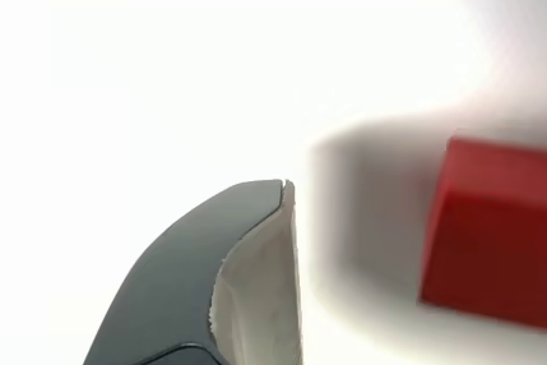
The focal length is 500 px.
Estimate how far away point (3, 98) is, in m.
0.208
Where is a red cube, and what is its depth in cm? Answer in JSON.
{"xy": [518, 212], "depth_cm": 13.2}
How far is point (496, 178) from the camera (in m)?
0.140
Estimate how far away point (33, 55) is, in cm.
19.3
